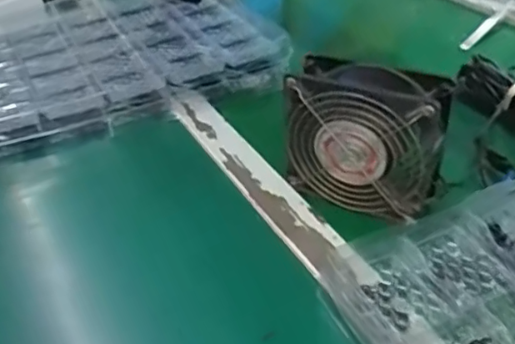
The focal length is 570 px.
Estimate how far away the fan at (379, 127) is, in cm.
46.0
